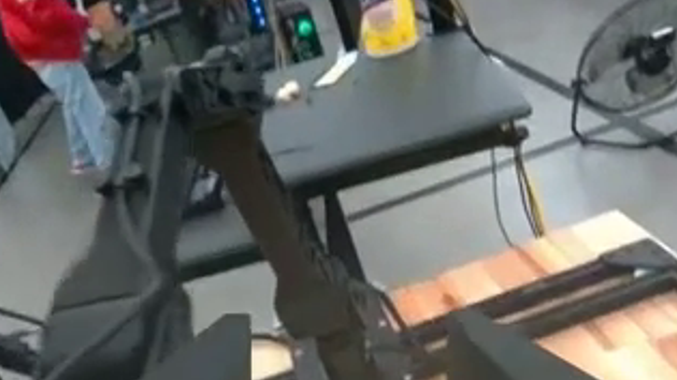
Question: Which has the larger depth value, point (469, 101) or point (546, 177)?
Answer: Point (546, 177).

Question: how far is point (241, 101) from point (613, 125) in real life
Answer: 2.869 metres.

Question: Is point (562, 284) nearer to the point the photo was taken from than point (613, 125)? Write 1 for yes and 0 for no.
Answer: 1

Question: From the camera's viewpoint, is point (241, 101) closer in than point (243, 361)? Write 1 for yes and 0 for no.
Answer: 0

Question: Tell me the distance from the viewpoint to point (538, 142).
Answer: 3.159 metres.

